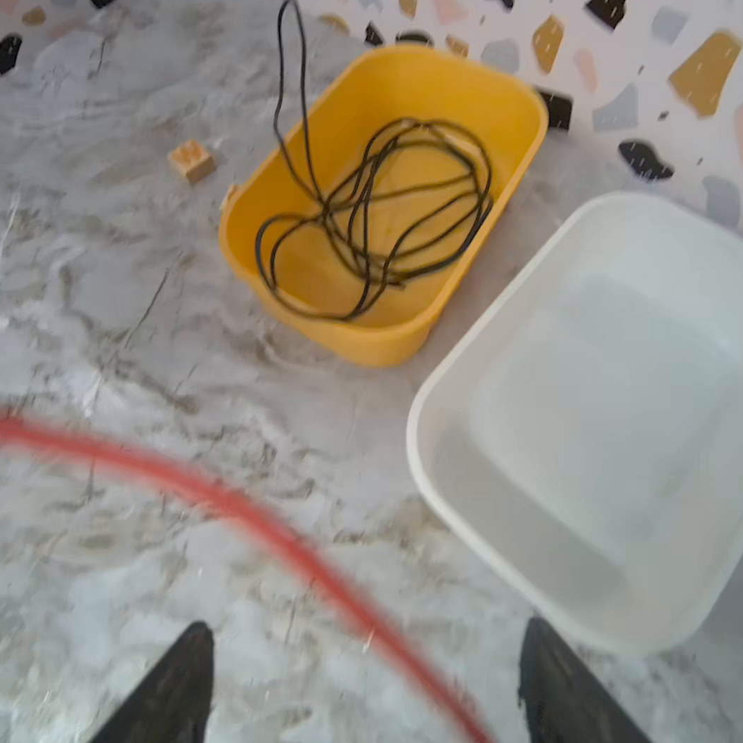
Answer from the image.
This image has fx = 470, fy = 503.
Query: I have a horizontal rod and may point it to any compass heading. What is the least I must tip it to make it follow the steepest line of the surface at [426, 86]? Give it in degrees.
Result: 86
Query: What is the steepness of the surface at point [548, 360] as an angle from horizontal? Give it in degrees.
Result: 2
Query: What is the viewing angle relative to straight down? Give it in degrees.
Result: 26
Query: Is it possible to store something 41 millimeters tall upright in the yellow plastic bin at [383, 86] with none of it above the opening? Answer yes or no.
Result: yes
